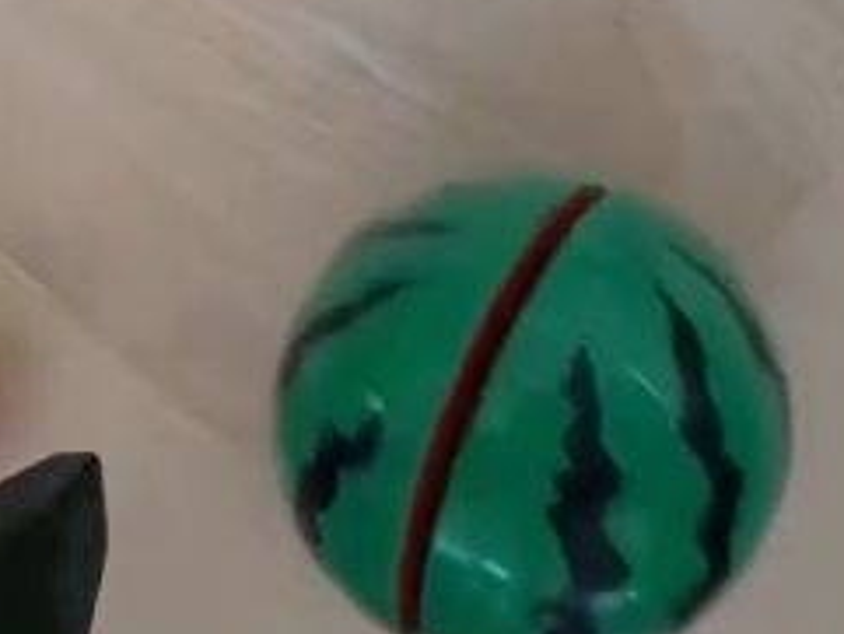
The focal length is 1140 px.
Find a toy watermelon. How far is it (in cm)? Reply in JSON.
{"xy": [534, 425], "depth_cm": 12.0}
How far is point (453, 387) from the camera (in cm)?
12.2
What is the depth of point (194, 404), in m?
0.181
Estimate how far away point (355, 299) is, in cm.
13.3
